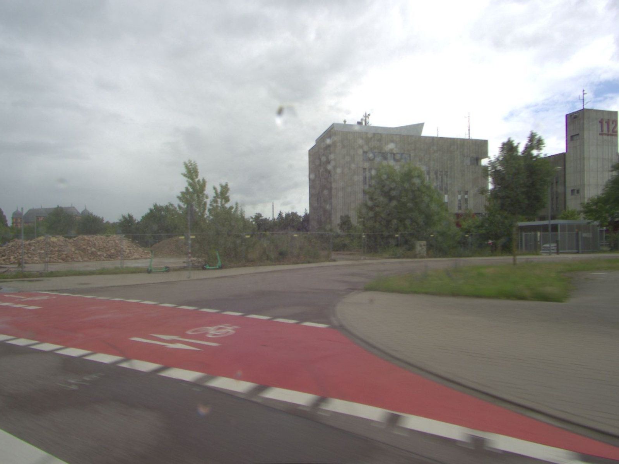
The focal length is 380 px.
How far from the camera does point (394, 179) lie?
3557 cm

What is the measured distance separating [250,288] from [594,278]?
12.5 m

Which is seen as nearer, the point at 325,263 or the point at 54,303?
the point at 54,303

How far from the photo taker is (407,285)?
11.8 metres

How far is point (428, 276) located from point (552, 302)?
5575 mm

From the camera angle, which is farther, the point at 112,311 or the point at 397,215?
the point at 397,215

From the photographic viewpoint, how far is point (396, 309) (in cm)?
856

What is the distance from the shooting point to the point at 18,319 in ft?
23.7

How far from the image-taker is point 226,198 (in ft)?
81.4

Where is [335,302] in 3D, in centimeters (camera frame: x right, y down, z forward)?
(66, 175, 975)

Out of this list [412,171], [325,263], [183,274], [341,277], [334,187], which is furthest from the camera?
[334,187]

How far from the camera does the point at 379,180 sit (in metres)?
36.4

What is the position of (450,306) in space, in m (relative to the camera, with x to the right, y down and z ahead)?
(3.27, 1.66, 8.95)

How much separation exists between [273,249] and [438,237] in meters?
14.5

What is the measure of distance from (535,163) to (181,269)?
1880 cm

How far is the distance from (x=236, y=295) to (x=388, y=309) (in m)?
4.43

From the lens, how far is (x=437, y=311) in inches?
322

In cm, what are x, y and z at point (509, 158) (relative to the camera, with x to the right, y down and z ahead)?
(974, -345, 1900)

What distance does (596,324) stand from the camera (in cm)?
666

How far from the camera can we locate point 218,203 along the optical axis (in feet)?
81.3

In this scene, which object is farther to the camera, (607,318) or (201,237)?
(201,237)

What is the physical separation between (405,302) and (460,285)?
2.51m

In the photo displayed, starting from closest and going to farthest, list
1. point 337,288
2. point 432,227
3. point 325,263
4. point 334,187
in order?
point 337,288, point 325,263, point 432,227, point 334,187
